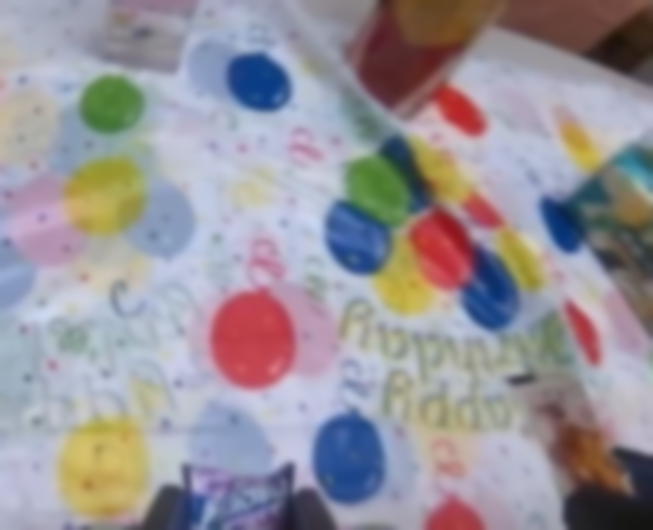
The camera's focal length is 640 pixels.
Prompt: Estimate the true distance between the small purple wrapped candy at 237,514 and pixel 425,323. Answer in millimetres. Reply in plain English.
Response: That's roughly 227 millimetres.

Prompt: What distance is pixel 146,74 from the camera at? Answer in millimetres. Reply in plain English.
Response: 372 millimetres, roughly.

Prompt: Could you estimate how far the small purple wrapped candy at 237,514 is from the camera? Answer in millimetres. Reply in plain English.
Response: Somewhere near 147 millimetres.

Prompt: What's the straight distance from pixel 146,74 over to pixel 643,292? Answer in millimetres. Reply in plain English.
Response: About 367 millimetres.

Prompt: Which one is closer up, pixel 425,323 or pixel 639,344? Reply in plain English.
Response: The closer one is pixel 425,323.

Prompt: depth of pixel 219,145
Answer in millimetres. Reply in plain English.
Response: 362 millimetres from the camera.

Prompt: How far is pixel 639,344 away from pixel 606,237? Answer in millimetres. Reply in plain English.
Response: roughly 81 millimetres

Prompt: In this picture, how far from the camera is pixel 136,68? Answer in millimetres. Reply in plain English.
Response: The camera is 371 millimetres from pixel 136,68.

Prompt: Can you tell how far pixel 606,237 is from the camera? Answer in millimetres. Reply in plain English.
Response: It's about 434 millimetres away.

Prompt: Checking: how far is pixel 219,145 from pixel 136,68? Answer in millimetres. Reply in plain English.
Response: About 77 millimetres, straight-line.

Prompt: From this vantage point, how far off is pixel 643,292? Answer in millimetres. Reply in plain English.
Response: Around 428 millimetres.

